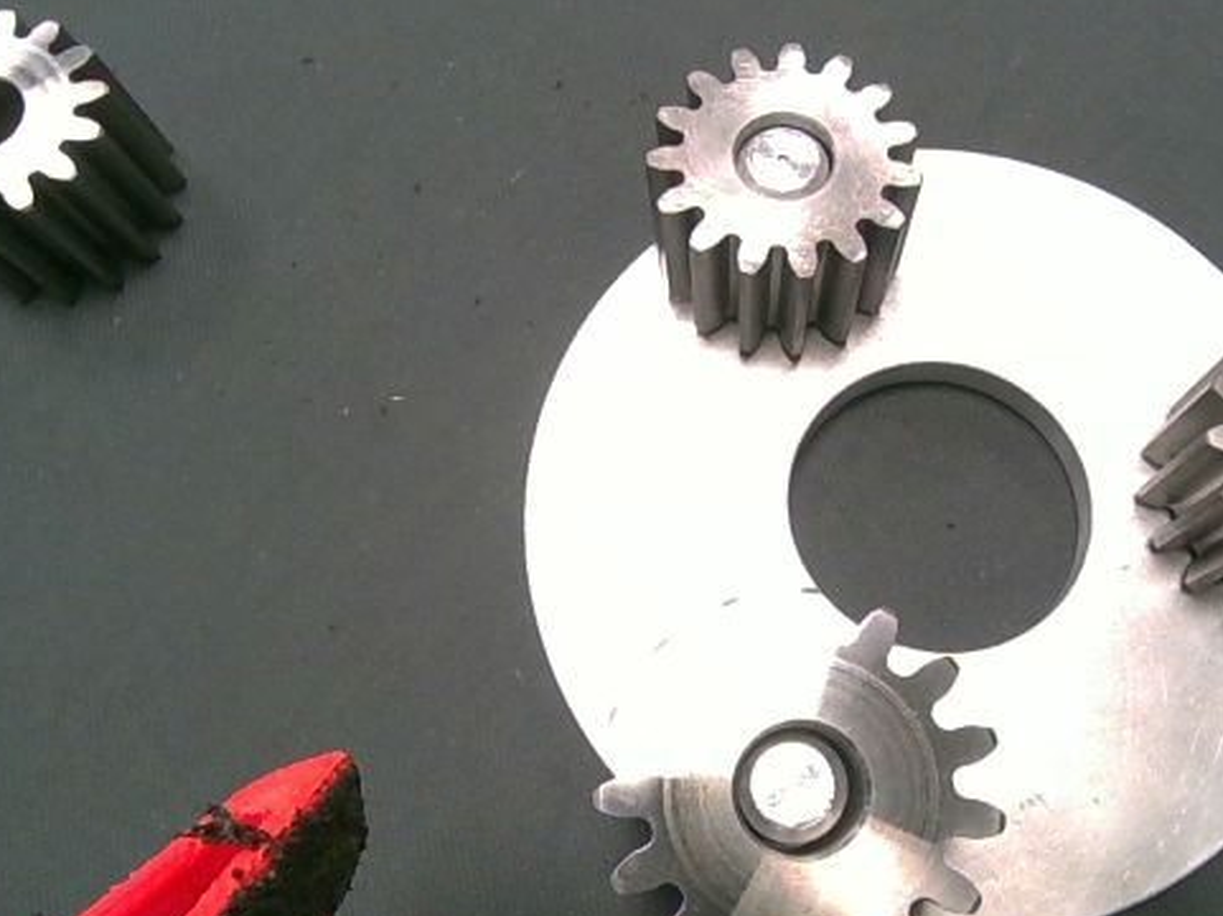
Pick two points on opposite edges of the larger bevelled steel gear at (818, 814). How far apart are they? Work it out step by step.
Actual size ≈ 4.3 cm
Edge pixels: (661, 696), (946, 910)
Apparent size = √((946 - 661)² + (910 - 696)²) = 356 px
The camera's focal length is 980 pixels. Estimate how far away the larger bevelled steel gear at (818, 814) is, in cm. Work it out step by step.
Distance = focal length · actual size / apparent size = 980 · 4.3 / 356 = 11.8 cm
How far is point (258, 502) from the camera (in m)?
0.167
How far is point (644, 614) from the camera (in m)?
0.158
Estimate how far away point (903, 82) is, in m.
0.191
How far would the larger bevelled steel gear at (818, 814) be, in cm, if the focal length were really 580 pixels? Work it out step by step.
Distance = focal length · actual size / apparent size = 580 · 4.3 / 356 = 7.0 cm
